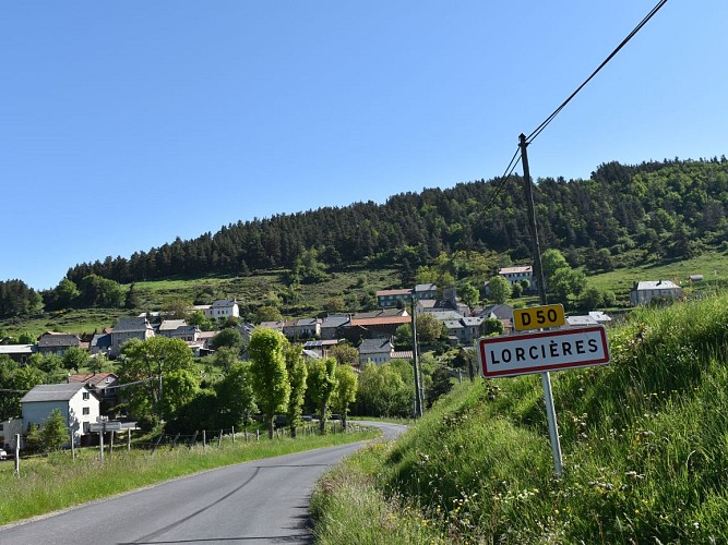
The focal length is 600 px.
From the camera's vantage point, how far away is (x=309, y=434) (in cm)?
5072

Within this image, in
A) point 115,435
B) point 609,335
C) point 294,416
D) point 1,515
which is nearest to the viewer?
point 609,335

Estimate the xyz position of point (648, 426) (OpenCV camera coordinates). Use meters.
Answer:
(2.84, 1.54, 6.02)

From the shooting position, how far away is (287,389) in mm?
43696

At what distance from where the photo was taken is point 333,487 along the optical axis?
36.1 feet

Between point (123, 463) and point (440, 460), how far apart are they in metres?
14.0

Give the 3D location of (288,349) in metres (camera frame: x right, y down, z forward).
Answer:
(-6.80, 6.95, 53.61)

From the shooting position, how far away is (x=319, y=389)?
54.0 metres

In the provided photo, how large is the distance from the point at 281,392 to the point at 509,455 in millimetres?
36577

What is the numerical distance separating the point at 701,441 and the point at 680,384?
5.94 ft

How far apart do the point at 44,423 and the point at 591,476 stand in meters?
78.5

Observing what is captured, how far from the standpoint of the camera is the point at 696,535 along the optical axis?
4.18m

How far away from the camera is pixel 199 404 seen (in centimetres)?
5973

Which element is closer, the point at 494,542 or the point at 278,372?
the point at 494,542

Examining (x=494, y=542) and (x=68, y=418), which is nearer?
(x=494, y=542)

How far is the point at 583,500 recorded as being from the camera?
17.5ft

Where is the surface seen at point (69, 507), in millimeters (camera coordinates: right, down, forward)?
(-6936, 5537, 13886)

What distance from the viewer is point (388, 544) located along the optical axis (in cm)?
557

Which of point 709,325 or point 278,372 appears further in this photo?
point 278,372

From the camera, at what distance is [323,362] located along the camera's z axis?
184ft

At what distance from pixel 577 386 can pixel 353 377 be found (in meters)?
55.9

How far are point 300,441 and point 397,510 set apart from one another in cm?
3214

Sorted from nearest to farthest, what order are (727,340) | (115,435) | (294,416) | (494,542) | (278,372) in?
(494,542)
(727,340)
(278,372)
(294,416)
(115,435)
